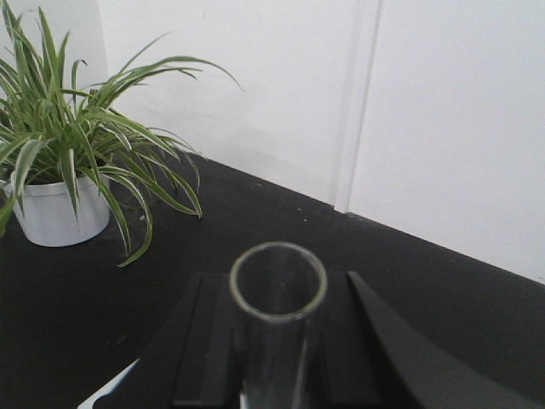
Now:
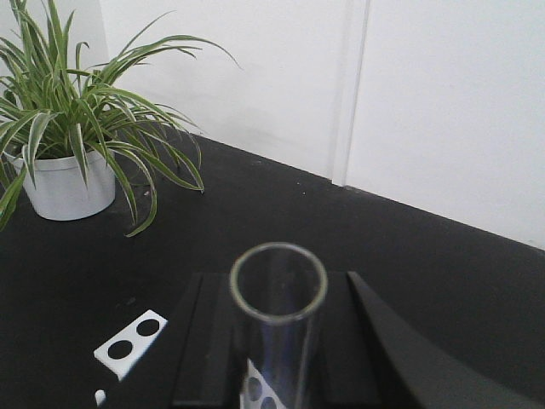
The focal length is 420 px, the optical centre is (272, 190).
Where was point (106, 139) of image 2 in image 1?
[99, 164]
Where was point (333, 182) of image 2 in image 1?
[335, 209]
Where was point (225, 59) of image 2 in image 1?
[226, 80]
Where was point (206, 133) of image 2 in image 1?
[205, 153]
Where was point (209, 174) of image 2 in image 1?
[208, 197]
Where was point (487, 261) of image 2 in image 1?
[498, 299]
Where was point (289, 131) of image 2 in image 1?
[290, 155]
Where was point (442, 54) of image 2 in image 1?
[451, 82]
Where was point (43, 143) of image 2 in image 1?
[34, 168]
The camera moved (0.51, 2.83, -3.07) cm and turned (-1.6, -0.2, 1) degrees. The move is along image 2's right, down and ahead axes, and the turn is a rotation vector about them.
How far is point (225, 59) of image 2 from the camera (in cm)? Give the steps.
In image 1: (226, 80)
Lens distortion: small
With the camera's turn undone = (226, 80) rotated by (1.6, 0.2, -1) degrees = (225, 68)
Disparity in y = 68 - 59 = 9 px, too small to triangulate
Depth ~ 95.3 cm
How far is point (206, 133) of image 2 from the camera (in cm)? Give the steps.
In image 1: (205, 153)
Lens distortion: small
With the camera's turn undone = (205, 153) rotated by (1.6, 0.2, -1) degrees = (206, 142)
Disparity in y = 142 - 133 = 9 px, too small to triangulate
Depth ~ 108.7 cm
